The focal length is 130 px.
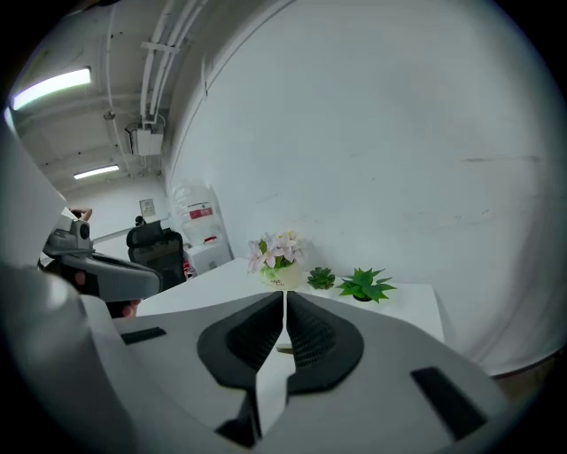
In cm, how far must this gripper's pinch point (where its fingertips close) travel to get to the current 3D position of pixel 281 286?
33.4

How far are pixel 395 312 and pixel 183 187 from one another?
1.24 meters

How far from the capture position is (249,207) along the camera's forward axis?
0.71 meters

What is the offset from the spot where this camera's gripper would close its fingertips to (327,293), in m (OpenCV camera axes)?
(0.113, 0.113, 0.199)

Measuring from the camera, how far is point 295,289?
40.5cm

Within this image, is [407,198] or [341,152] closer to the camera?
[407,198]

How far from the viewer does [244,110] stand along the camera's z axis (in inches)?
22.20

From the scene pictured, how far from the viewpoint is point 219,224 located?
0.99m

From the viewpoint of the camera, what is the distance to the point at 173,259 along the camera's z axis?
2.813 feet

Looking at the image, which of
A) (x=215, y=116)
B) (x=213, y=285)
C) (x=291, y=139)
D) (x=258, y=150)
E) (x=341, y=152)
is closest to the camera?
(x=341, y=152)

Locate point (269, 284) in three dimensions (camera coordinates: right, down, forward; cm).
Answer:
(-5.0, 19.6, 43.1)

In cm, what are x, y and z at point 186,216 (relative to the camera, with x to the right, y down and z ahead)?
(-70.3, -6.8, 83.3)

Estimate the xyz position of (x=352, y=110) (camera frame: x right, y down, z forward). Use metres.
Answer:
(0.200, -0.343, 0.297)

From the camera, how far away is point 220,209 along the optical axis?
96.0 centimetres

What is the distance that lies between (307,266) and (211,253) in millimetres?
716

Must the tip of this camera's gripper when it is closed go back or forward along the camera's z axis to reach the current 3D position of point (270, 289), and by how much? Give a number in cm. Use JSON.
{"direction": "forward", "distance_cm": 32.6}

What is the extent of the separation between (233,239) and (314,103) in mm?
903

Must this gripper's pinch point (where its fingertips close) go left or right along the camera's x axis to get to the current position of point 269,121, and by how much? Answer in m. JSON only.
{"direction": "left", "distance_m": 0.057}

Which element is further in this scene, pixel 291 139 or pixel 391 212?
pixel 291 139

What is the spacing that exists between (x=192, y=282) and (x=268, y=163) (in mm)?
678

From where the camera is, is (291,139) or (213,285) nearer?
(291,139)

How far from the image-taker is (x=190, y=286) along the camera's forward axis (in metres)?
0.52

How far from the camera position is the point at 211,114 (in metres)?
0.79

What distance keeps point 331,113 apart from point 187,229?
1.08 metres

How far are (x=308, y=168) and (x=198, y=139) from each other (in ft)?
4.13

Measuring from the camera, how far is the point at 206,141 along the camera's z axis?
0.90 m

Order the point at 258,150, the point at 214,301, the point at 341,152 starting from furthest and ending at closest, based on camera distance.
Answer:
the point at 258,150 → the point at 214,301 → the point at 341,152
